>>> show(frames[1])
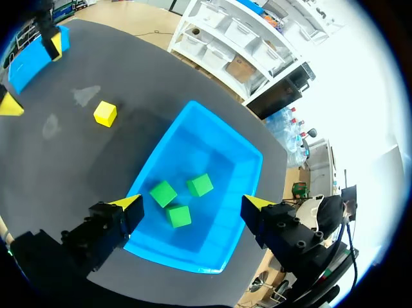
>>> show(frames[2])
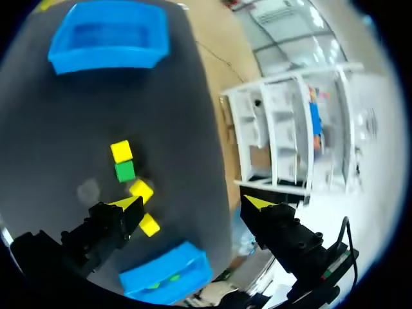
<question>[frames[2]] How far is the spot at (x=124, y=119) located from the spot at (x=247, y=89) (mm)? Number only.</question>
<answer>1358</answer>
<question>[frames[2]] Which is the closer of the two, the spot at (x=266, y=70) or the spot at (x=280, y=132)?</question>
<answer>spot at (x=280, y=132)</answer>
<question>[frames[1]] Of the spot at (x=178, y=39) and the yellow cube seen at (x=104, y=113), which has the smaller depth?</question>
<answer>yellow cube seen at (x=104, y=113)</answer>
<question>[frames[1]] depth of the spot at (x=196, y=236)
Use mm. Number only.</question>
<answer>207</answer>
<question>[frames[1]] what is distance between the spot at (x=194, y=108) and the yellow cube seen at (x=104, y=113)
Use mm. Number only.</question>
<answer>148</answer>
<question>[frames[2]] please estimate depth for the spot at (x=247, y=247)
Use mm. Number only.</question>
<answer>1189</answer>
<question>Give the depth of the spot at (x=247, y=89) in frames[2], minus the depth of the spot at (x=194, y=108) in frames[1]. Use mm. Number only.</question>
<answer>1051</answer>
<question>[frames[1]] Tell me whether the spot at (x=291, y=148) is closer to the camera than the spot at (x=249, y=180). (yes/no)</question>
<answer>no</answer>
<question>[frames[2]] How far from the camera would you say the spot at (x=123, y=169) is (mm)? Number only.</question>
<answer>195</answer>
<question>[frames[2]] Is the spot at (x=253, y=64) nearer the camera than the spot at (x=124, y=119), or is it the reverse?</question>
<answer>spot at (x=124, y=119)</answer>
